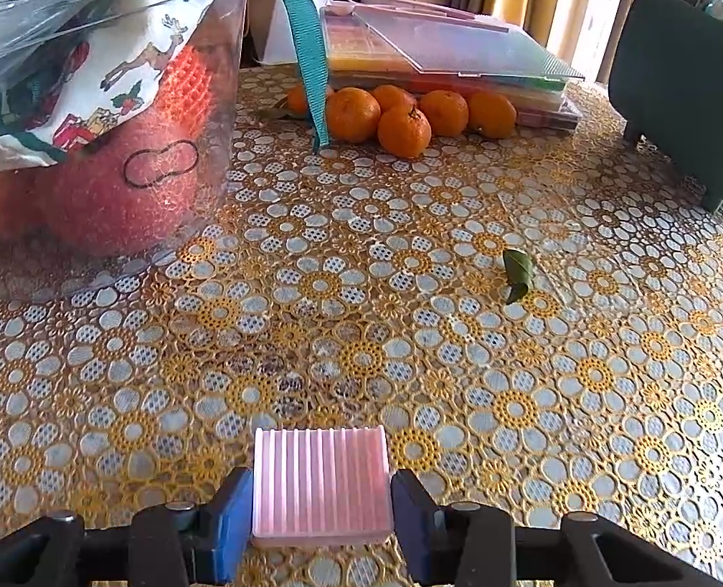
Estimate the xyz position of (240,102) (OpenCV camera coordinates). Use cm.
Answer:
(-8.7, -14.5, 37.8)

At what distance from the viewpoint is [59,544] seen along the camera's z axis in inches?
2.84

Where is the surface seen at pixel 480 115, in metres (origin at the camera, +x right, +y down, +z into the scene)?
(0.085, -0.127, 0.361)

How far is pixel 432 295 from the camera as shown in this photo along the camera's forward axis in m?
0.255

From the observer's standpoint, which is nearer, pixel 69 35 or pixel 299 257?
pixel 69 35

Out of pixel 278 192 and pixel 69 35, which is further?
pixel 278 192

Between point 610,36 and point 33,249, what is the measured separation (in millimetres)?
1717

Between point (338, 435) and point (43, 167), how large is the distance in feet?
0.566

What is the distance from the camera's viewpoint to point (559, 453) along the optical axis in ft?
0.658

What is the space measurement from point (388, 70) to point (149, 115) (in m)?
0.185

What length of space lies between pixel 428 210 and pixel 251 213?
9.9cm

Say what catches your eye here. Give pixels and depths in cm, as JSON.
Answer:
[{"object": "pink block", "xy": [321, 484], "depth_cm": 14.1}, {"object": "table", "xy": [579, 420], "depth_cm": 21.2}]

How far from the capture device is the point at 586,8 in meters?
1.319

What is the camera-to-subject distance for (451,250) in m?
0.279

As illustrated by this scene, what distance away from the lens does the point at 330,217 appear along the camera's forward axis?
289 millimetres

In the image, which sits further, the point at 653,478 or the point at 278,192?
the point at 278,192

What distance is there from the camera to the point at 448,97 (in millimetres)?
349

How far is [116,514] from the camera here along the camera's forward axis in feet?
0.537
